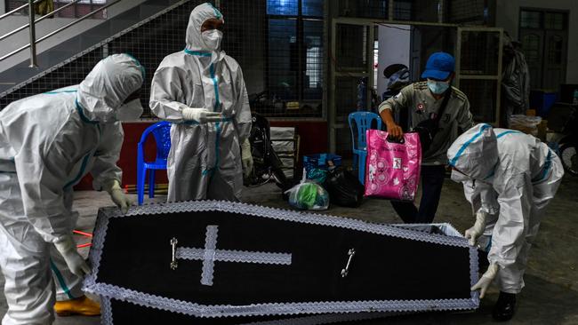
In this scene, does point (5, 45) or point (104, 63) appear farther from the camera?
point (5, 45)

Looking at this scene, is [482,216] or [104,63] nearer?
[104,63]

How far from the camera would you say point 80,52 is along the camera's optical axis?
4645 mm

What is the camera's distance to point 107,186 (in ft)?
7.01

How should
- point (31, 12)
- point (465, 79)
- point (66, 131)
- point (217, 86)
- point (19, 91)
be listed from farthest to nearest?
point (465, 79)
point (19, 91)
point (31, 12)
point (217, 86)
point (66, 131)

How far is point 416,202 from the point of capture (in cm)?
441

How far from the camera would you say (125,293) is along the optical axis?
1.77m

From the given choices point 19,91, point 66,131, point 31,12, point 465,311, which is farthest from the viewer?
point 19,91

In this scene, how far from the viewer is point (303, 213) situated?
6.60 feet

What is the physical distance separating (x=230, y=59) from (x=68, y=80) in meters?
2.52

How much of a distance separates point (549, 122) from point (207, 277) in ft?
18.2

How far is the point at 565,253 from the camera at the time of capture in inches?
125

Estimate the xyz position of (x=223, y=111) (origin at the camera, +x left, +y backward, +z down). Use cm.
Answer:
(34, -266, -27)

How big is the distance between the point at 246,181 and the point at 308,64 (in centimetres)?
152

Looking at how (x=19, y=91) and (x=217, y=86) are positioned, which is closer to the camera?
(x=217, y=86)

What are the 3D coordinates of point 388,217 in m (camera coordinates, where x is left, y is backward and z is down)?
(-0.77, -3.99, 0.43)

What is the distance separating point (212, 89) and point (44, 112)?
1081mm

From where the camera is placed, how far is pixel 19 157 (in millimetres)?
1605

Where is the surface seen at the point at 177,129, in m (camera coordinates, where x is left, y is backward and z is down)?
(0.58, -2.65, -0.17)

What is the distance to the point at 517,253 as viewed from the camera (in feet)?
6.77

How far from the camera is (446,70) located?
8.92 ft

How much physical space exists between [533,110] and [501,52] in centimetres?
99

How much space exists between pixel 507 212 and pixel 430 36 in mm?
5491
